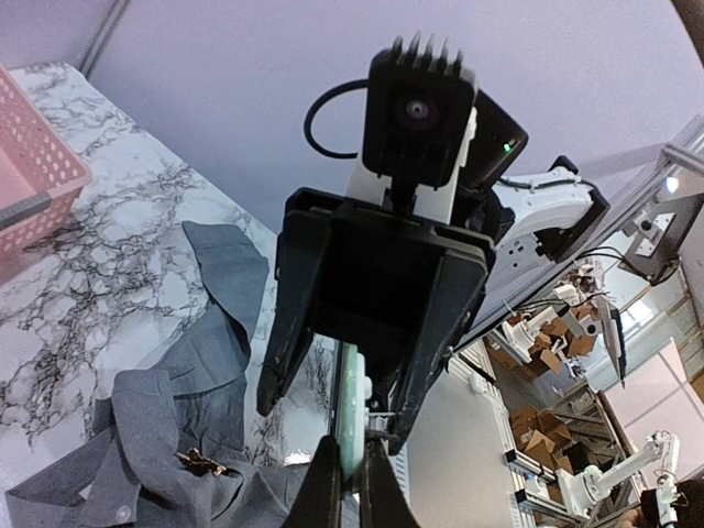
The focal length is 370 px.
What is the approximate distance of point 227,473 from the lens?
20.9cm

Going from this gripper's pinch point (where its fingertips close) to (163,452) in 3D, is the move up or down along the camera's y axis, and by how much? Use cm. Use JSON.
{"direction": "down", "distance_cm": 7.1}

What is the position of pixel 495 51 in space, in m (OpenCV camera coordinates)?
(0.249, -0.352, 0.540)

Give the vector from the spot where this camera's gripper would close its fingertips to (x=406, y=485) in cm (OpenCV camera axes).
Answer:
(8.3, 27.7, 38.0)

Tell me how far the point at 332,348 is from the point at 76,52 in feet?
2.402

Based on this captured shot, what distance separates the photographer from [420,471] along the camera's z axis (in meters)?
0.516

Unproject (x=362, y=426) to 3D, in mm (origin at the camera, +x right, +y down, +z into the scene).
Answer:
(3, 38, 80)

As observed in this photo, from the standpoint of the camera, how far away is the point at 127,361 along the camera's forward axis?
306mm

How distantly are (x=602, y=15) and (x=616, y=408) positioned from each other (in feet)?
11.288

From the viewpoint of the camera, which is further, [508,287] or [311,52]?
[508,287]

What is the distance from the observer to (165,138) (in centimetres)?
64.9

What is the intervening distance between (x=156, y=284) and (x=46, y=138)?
0.211m

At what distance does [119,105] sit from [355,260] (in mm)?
720

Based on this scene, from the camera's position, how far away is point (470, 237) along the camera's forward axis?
0.555 ft

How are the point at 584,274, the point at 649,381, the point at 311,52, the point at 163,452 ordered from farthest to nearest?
the point at 584,274 → the point at 649,381 → the point at 311,52 → the point at 163,452

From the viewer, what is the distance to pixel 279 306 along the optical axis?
12.9 cm

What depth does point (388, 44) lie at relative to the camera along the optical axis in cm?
54.9

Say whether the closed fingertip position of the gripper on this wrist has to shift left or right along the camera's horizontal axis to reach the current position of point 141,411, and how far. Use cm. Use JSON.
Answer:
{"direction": "left", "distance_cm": 14.4}

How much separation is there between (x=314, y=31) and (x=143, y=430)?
60.6cm

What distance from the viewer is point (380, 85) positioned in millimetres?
115

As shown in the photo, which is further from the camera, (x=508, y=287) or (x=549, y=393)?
(x=549, y=393)

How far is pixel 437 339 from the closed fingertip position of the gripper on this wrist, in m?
0.052

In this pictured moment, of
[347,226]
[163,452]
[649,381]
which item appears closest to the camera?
[347,226]

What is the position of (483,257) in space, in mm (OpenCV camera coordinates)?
(58, 0, 155)

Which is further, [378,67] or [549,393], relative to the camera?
[549,393]

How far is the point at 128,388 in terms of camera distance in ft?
0.750

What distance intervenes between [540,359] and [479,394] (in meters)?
3.596
